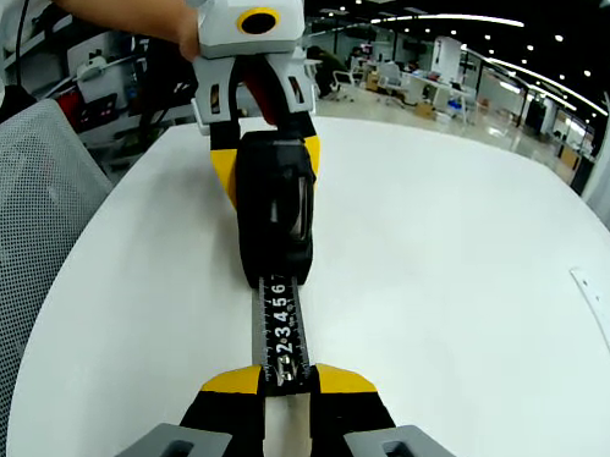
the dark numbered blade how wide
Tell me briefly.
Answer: Around 2.1 centimeters across.
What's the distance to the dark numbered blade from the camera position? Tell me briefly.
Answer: Close to 11.3 centimeters.
